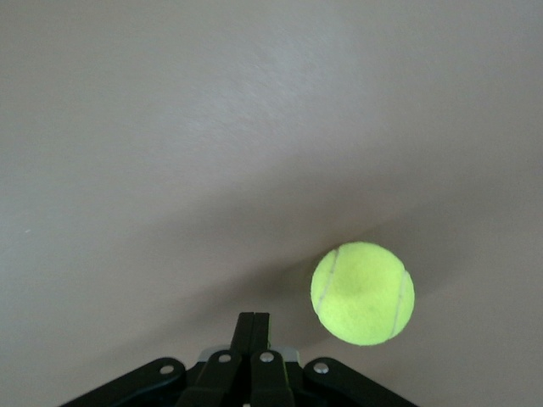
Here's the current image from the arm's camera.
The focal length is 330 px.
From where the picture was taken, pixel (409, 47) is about 0.211 m away.
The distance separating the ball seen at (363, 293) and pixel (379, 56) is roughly 0.151 m.
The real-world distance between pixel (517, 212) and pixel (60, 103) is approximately 0.323 m.
